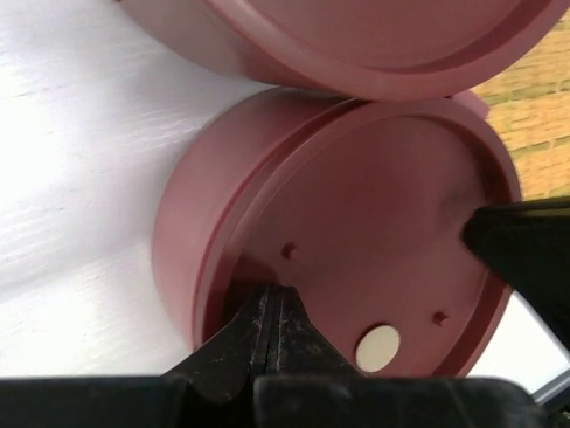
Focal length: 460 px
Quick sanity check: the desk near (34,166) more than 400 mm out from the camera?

no

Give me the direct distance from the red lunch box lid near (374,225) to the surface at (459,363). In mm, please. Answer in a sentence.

That's roughly 90 mm.

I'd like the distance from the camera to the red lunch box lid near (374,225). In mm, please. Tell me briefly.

About 162 mm.

